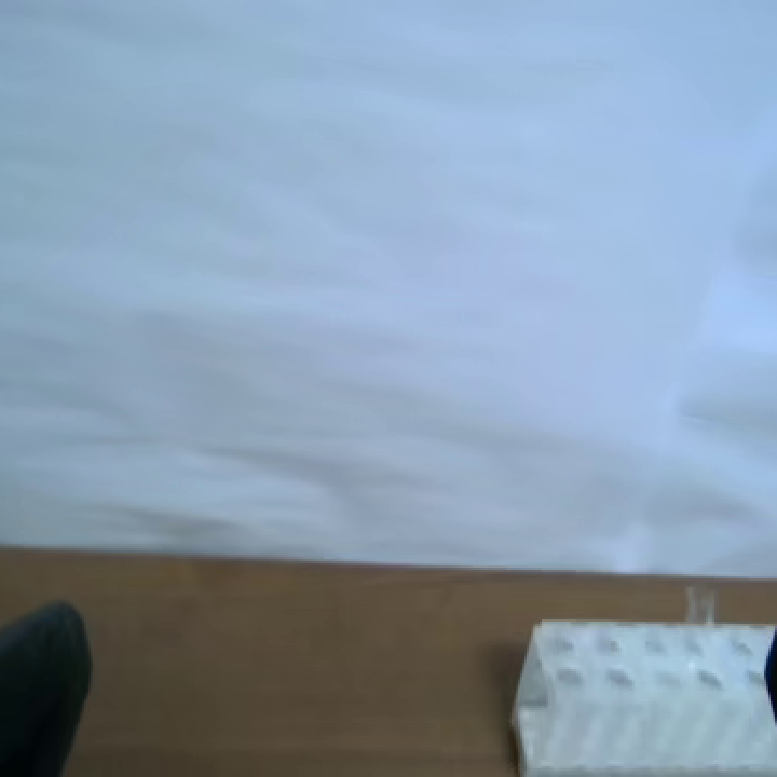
Looking at this frame, how far are the fingertips from the rack seen at column 644, row 696? Measure in cm. A rough figure will do.
36cm

